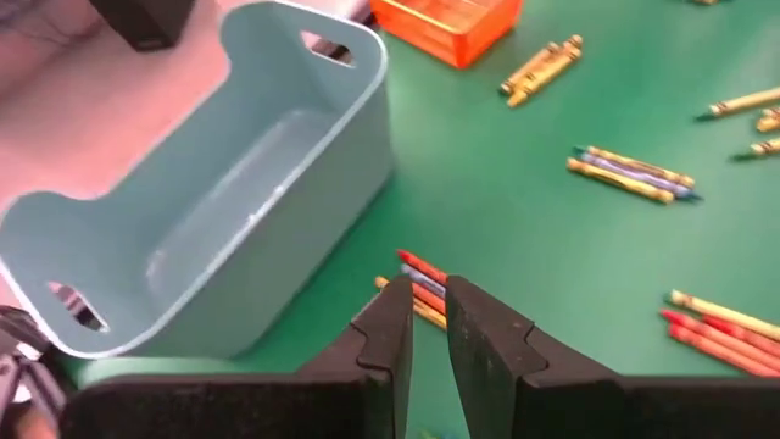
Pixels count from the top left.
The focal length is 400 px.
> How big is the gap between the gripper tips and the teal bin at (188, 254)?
approximately 329 mm
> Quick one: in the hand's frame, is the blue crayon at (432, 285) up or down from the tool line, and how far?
down: 94 mm
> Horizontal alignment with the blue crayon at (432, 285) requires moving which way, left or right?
right
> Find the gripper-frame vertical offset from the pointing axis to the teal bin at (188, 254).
down: 98 mm
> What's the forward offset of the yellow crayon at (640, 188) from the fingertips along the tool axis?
approximately 201 mm
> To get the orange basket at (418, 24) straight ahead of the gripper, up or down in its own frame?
up
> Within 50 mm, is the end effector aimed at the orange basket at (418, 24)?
no
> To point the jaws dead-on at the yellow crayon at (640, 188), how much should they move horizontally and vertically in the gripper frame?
right: 182 mm, down: 24 mm
